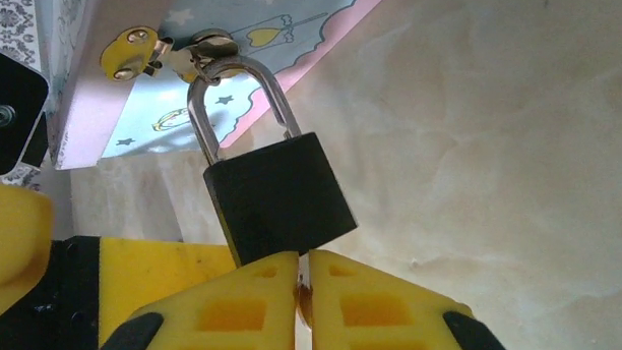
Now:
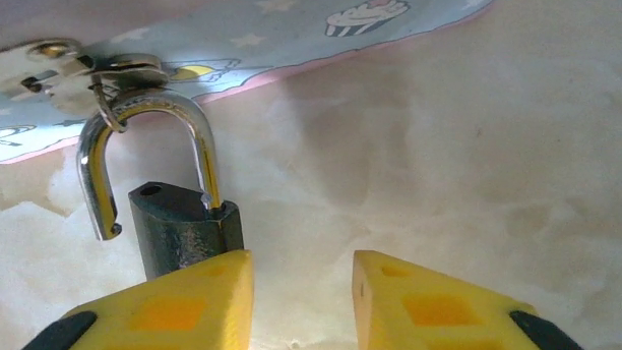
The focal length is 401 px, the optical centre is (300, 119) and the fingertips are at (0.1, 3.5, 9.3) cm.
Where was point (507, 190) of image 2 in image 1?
[596, 58]
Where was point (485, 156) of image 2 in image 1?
[559, 26]
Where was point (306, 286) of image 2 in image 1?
[414, 206]
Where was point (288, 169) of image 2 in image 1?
[380, 102]
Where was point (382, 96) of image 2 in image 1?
[441, 6]
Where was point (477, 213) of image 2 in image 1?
[565, 95]
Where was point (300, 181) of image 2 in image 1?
[390, 110]
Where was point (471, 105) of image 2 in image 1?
out of view
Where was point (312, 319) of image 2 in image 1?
[424, 238]
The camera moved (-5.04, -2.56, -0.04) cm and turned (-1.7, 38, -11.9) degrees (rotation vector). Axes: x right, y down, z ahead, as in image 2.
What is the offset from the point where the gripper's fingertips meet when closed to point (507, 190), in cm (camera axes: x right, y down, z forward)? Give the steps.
Match in image 1: (596, 58)
Lens distortion: small
Without the rotation = (596, 58) rotated by (1.7, -38, 11.9) degrees = (297, 84)
Parallax in x = 297 - 507 = -210 px
Pixels from centre = 297 - 300 = -3 px
Depth = (focal length · move right - pixels from centre · move ahead) / parallax = (401 · (-5.04) - (-3) · (-0.04)) / (-210) = (-2021.04 - 0.12) / (-210) = -2021.16 / (-210) = 9.6 cm
Right of the camera = (x - centre x) · depth / focal length = (507 - 300) · 9.6 / 401 = 5.0 cm
Down from the camera = (y - centre y) · depth / focal length = (190 - 119) · 9.6 / 401 = 1.7 cm
Offset = (right, down, depth) - fingertips = (5.0, 1.7, 9.6) - (0.1, 3.5, 9.3) = (4.9, -1.8, 0.3) cm
Is that point where the fingertips would close? maybe
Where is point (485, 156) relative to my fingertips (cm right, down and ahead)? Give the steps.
Match in image 1: (559, 26)
Lens distortion: small
Without the rotation = (559, 26) rotated by (1.7, -38, 11.9) degrees = (278, 51)
Parallax in x = 278 - 485 = -207 px
Pixels from centre = 278 - 300 = -22 px
Depth = (focal length · move right - pixels from centre · move ahead) / parallax = (401 · (-5.04) - (-22) · (-0.04)) / (-207) = (-2021.04 - 0.88) / (-207) = -2021.92 / (-207) = 9.8 cm
Right of the camera = (x - centre x) · depth / focal length = (485 - 300) · 9.8 / 401 = 4.5 cm
Down from the camera = (y - centre y) · depth / focal length = (156 - 119) · 9.8 / 401 = 0.9 cm
Offset = (right, down, depth) - fingertips = (4.5, 0.9, 9.8) - (0.1, 3.5, 9.3) = (4.4, -2.6, 0.5) cm
Is that point where the fingertips would close? no
